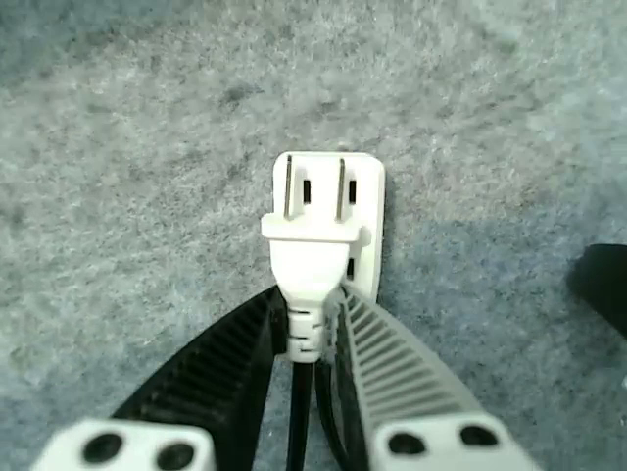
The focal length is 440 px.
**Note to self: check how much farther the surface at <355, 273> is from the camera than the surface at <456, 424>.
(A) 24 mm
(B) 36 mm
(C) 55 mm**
(C)

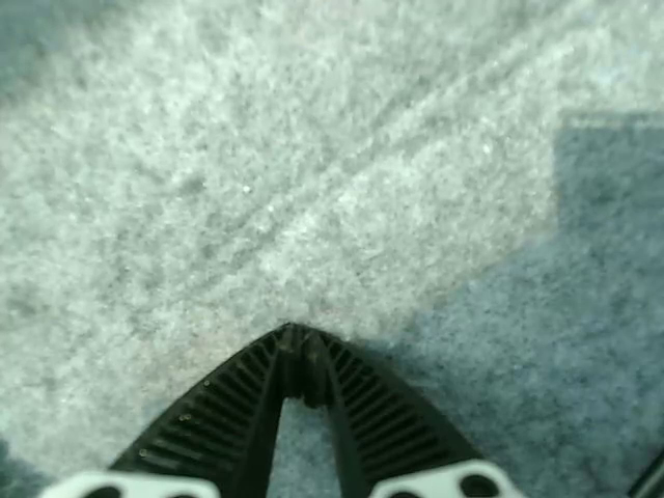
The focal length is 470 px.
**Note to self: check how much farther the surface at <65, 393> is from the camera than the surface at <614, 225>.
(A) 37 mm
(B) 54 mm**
(A)

